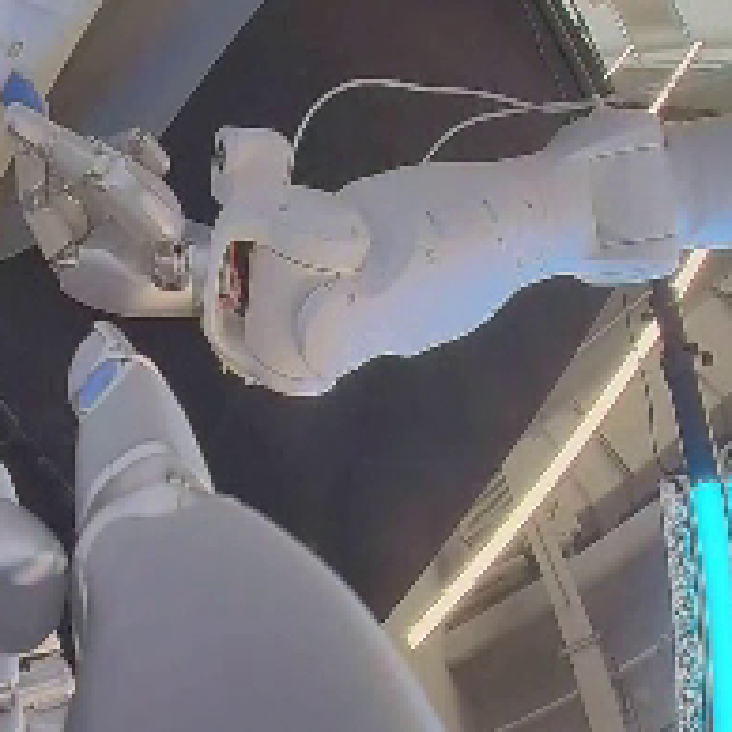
Depth-wise, the spot at (262,443) exceeds the spot at (16,103) by 94.6 cm.
Depth-wise, the spot at (235,9) exceeds the spot at (107,43) by 24.3 cm.
Depth-wise, the spot at (439,647) exceeds the spot at (179,81) by 247.9 cm.
The camera sees the spot at (492,613) at a depth of 310.7 cm.
